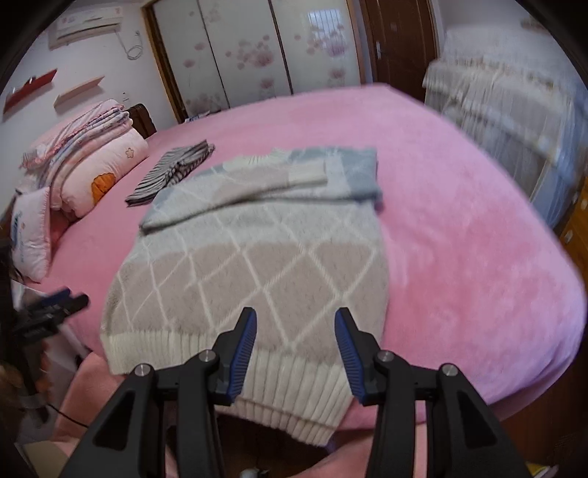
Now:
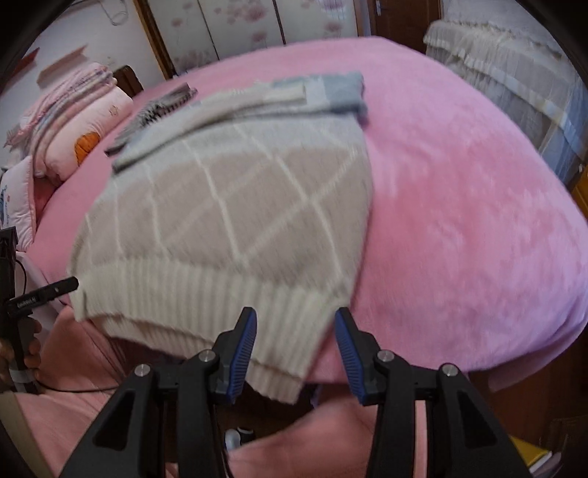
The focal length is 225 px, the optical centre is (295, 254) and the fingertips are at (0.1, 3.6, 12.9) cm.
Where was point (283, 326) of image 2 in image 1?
[323, 392]
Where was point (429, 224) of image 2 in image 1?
[431, 311]
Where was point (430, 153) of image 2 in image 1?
[435, 239]
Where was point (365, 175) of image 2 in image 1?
[384, 273]
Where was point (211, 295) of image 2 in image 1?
[265, 370]
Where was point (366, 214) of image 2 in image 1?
[385, 309]
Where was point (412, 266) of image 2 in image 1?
[417, 346]
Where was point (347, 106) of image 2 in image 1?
[366, 194]
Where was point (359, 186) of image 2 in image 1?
[380, 286]
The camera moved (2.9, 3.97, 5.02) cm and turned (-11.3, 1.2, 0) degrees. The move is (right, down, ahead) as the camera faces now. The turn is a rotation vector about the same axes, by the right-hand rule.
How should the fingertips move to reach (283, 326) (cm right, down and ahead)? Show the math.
In image 1: (323, 392)
Lens distortion: too large to triangulate
Depth by eye ≈ 14.4 cm
Right of the camera ≈ -0.8 cm
Down from the camera ≈ 4.8 cm
Offset = (right, down, depth) - fingertips = (-0.8, 4.8, 14.4) - (0.1, 3.6, 12.9) = (-0.9, 1.2, 1.5) cm
Between the fingers? maybe
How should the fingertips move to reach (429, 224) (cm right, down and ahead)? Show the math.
In image 1: (431, 311)
Lens distortion: too large to triangulate
Depth by eye ≈ 14.9 cm
Right of the camera ≈ 10.2 cm
Down from the camera ≈ -2.2 cm
Offset = (right, down, depth) - fingertips = (10.2, -2.2, 14.9) - (0.1, 3.6, 12.9) = (10.1, -5.8, 2.0) cm
Between the fingers? no
